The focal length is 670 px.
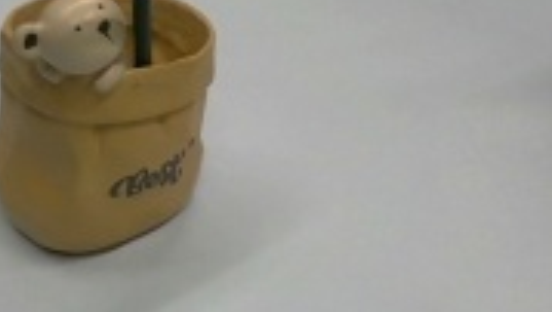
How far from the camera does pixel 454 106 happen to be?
0.398 metres

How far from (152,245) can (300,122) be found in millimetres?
124

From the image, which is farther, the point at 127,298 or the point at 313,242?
the point at 313,242

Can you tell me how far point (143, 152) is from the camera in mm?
233

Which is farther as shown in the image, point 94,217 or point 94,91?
point 94,217

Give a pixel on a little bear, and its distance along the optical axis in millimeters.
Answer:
(75, 41), 193 millimeters

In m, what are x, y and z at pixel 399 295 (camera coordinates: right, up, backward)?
(0.047, -0.054, -0.265)

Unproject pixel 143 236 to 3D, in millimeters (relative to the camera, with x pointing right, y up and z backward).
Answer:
(-54, -32, -265)

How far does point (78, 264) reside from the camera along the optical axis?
0.247 metres

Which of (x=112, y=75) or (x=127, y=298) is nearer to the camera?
(x=112, y=75)

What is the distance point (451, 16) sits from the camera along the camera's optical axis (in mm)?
510

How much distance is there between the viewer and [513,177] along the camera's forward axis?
0.347m

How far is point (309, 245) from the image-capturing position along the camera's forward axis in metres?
0.279

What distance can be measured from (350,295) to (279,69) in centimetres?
17.7

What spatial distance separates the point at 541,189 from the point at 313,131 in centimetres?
11.6

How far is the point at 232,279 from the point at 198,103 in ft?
0.223

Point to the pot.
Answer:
(100, 146)

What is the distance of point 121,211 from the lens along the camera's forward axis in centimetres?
24.3

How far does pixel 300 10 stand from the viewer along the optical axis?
18.79 inches
